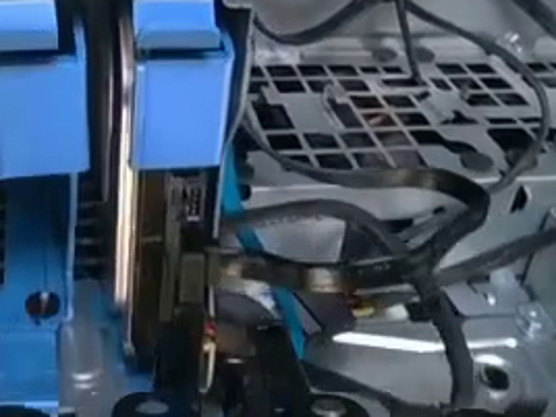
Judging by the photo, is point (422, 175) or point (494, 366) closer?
point (422, 175)

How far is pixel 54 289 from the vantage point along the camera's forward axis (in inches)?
9.40

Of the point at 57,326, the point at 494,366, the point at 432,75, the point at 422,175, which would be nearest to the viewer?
the point at 57,326

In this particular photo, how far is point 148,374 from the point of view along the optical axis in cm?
21.8

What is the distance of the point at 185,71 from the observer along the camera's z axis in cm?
16.5

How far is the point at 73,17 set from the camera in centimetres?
16.1

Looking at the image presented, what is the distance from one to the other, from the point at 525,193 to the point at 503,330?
0.05 meters

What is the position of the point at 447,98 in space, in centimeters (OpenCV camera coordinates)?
(6.6, -4.4, 33.3)

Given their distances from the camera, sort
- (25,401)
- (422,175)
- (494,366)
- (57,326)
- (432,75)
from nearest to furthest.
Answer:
(25,401) < (57,326) < (422,175) < (494,366) < (432,75)

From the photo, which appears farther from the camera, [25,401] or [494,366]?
[494,366]

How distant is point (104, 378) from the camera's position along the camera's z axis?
0.22m

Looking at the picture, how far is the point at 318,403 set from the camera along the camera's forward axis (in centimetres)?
11.1

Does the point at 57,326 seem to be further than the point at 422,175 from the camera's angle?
No

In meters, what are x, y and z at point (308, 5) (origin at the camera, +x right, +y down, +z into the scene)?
(0.012, -0.082, 0.330)

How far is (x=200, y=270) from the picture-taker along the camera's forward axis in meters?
0.19

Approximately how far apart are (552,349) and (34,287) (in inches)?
6.80

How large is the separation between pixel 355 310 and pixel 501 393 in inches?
1.95

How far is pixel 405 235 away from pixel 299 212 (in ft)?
0.16

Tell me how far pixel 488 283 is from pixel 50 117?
20.1 centimetres

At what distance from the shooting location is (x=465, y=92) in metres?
0.34

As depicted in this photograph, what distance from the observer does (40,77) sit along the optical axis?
0.512 ft

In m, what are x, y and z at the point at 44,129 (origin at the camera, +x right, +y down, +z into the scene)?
(-0.048, -0.016, 0.163)

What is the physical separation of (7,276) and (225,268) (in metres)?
0.08
